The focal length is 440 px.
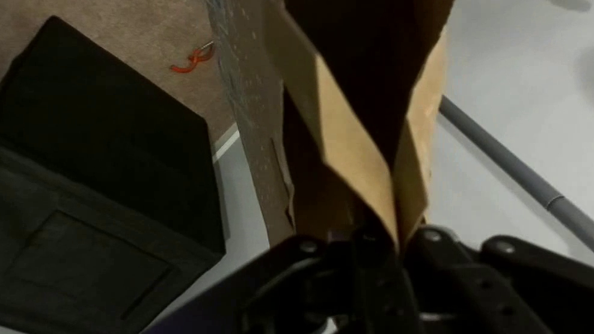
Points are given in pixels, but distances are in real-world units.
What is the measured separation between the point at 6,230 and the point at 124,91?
1.787 feet

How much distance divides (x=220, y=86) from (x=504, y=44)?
3.265ft

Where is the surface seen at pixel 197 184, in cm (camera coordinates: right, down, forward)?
(-29.3, 5.1, 130.1)

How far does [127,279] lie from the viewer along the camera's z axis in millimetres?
1141

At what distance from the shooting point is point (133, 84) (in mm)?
1457

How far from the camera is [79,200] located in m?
0.97

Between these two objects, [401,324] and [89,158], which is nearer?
[401,324]

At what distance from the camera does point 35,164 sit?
895mm

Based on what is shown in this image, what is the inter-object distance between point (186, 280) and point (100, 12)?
900 millimetres

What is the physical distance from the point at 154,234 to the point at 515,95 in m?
0.86

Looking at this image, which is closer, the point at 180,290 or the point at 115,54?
the point at 180,290

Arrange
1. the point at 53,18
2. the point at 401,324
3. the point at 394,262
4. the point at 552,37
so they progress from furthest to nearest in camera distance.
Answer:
the point at 53,18, the point at 552,37, the point at 394,262, the point at 401,324

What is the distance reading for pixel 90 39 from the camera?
146.3cm

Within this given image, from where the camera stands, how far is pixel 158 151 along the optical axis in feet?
4.18

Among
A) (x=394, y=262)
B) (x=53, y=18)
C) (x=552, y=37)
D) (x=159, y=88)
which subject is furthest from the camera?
(x=159, y=88)

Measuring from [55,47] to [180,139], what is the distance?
16.87 inches

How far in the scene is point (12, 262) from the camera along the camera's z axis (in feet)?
3.45

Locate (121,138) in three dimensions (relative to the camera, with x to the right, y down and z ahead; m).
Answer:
(-0.466, -0.076, 1.177)

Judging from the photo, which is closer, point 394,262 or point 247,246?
point 394,262

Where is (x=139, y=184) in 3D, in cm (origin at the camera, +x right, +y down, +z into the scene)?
(-39.1, 4.3, 109.6)

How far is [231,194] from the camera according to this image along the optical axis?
151.6cm

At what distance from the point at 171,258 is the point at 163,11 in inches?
32.55

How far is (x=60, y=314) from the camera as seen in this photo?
1158 millimetres
